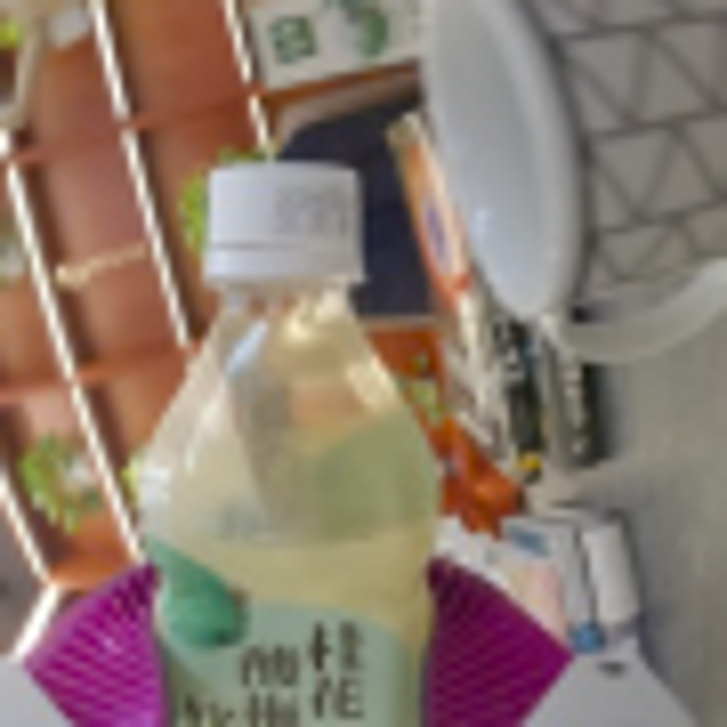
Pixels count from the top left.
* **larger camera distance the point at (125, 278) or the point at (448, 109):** point at (125, 278)
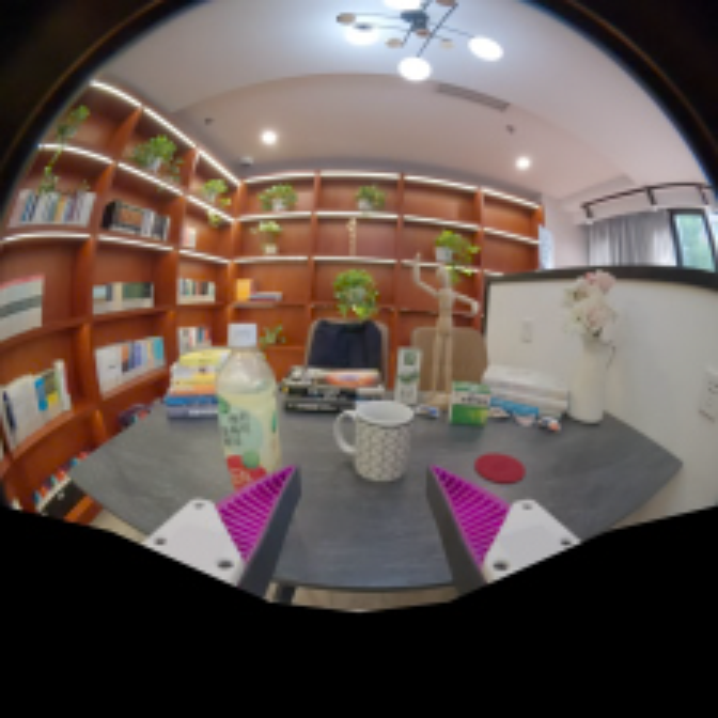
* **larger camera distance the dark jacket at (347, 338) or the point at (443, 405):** dark jacket at (347, 338)
